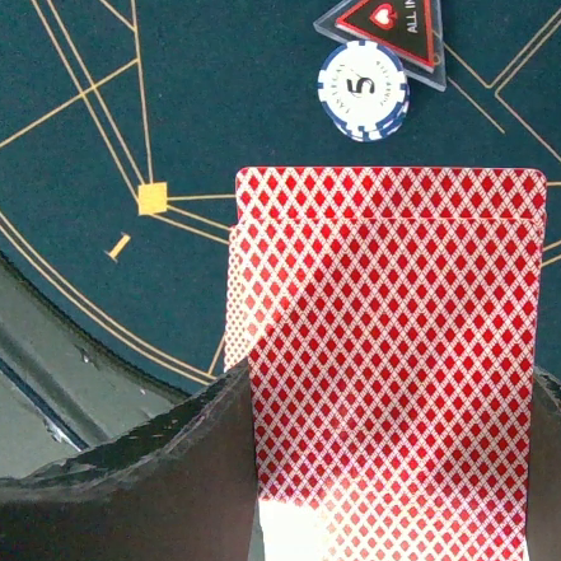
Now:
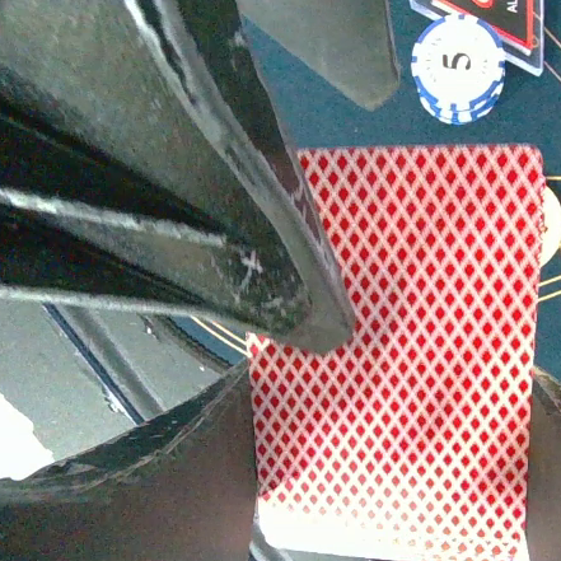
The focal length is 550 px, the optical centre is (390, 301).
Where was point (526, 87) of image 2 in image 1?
[432, 103]
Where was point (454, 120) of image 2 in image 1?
[365, 138]
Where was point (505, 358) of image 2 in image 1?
moved
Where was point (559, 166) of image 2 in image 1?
hidden
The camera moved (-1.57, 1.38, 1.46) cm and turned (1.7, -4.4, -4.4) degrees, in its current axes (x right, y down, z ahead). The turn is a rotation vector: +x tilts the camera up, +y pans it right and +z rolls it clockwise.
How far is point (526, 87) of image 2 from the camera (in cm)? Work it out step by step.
Match in image 1: (432, 103)
Lens distortion: small
Without the rotation = (432, 103) rotated by (-1.7, 4.4, 4.4) degrees = (489, 125)
Parallax in y = 125 - 87 = 38 px
Pixels from centre = 125 - 301 = -176 px
Depth = (focal length * move down - pixels from centre * move ahead) / parallax = (550 * 1.38 - (-176) * 1.46) / 38 = (759 - (-256.96)) / 38 = 1015.96 / 38 = 26.7 cm
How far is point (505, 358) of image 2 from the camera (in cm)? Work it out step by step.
Match in image 1: it moved, so can't triangulate
Estimated depth ~ 11.4 cm
